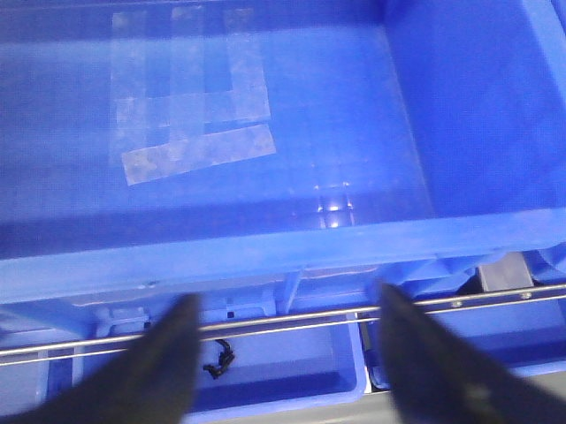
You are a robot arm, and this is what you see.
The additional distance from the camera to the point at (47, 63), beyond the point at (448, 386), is 12 inches.
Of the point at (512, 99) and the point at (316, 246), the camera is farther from the point at (512, 99).
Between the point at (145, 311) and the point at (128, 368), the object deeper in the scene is the point at (145, 311).
